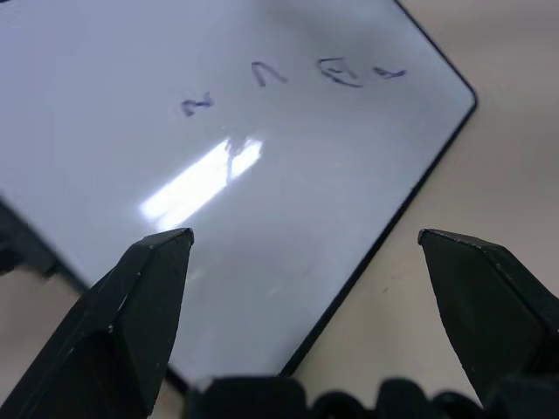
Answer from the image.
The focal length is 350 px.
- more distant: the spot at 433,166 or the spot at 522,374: The spot at 433,166
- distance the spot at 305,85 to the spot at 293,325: 13.8 cm
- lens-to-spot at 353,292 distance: 17.1 cm
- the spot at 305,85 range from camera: 20.6 cm
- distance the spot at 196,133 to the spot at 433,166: 16.3 cm
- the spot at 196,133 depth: 16.4 cm
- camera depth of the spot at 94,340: 5.7 cm
